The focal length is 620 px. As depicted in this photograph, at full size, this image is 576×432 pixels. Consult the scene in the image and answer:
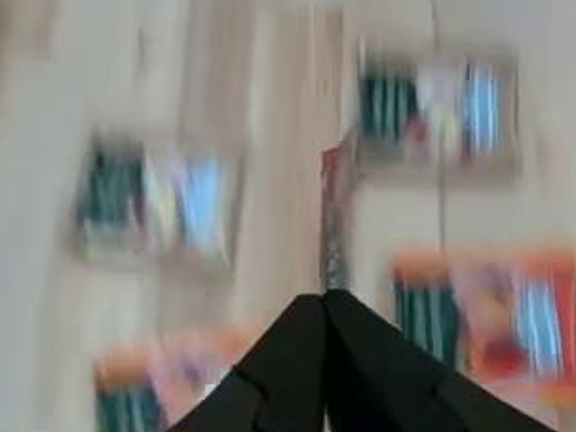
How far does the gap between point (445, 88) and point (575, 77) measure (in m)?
0.062

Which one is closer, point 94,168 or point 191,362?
point 191,362

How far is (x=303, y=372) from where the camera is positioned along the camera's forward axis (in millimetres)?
74

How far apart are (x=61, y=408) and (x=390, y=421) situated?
23.0cm

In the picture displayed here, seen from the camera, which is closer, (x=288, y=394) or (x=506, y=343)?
(x=288, y=394)

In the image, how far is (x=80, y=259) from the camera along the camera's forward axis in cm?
28.1

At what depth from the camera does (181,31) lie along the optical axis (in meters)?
0.322

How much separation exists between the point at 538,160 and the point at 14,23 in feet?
0.918

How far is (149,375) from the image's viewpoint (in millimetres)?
258

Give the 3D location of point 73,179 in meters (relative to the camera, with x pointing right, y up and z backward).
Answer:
(-0.105, 0.017, -0.296)

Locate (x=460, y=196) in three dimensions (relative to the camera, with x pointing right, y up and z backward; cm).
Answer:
(7.7, 0.8, -27.8)

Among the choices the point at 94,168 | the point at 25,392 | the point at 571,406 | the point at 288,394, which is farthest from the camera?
the point at 94,168

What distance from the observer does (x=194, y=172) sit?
0.288 m

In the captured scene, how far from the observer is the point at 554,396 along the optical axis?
24.3 cm

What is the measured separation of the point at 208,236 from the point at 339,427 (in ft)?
0.638

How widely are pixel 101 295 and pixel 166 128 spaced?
8.7 cm

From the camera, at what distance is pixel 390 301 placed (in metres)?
0.264

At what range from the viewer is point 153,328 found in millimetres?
268

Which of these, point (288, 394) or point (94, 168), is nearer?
point (288, 394)

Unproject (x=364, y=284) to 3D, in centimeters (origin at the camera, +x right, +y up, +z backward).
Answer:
(3.2, -3.0, -26.8)

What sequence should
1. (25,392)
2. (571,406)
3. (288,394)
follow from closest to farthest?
(288,394) < (571,406) < (25,392)

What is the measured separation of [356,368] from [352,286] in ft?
0.628

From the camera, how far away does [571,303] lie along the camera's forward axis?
0.838ft
